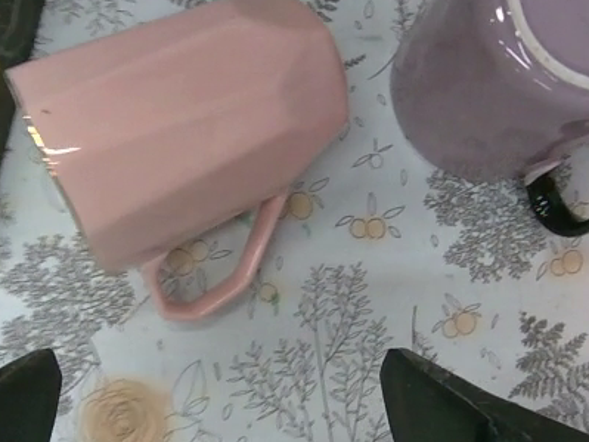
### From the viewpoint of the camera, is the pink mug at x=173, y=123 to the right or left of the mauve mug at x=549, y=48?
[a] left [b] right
[a] left

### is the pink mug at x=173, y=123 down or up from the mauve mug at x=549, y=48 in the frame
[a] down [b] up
[a] down

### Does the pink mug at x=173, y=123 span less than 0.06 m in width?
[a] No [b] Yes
[a] No

